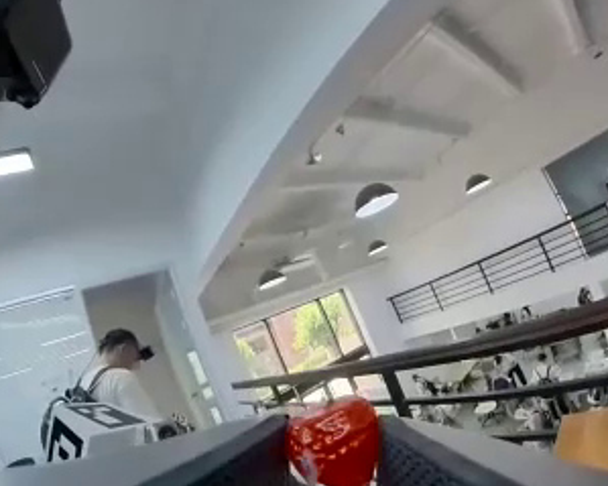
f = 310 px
farther from camera (point (600, 350) vs point (354, 43)) = Point (600, 350)
further back: point (543, 171) or point (127, 80) = Point (543, 171)
distance from camera to point (340, 200) = 18.5 feet
camera range to point (517, 131) = 15.3 feet
spatial distance point (543, 171) to point (539, 204) = 1.9 feet
